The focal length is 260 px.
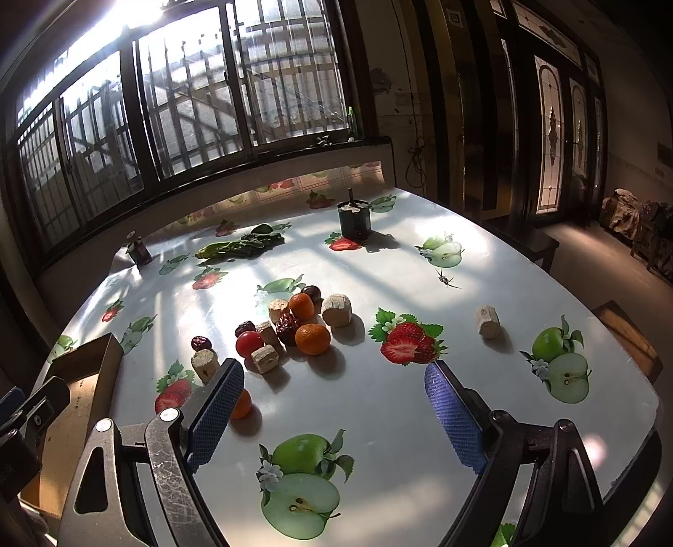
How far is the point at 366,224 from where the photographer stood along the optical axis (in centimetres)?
46.1

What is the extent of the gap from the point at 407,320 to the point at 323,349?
10.2 centimetres

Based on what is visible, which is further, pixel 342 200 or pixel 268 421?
pixel 342 200

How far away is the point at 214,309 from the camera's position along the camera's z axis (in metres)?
0.36

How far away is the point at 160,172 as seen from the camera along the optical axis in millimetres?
1161

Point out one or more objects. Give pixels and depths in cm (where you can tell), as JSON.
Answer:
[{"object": "wooden seat", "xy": [626, 337]}, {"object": "dark cup", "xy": [355, 219], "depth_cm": 45.0}]

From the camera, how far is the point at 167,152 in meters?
1.11

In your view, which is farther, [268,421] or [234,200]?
[234,200]

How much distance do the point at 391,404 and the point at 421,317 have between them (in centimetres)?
11.6

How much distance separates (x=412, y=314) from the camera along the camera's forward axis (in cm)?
28.9

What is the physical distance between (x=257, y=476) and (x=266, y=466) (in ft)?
0.04

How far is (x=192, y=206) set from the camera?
1184 millimetres

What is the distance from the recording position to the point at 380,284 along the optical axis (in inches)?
13.65

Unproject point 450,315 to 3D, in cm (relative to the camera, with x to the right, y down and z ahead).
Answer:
(13.6, 2.9, 27.6)

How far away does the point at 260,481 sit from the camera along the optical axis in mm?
159

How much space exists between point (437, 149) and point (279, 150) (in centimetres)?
89.1

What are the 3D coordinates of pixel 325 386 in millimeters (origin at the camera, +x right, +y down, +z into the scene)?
(-6, 90, 233)

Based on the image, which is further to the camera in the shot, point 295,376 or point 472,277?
point 472,277
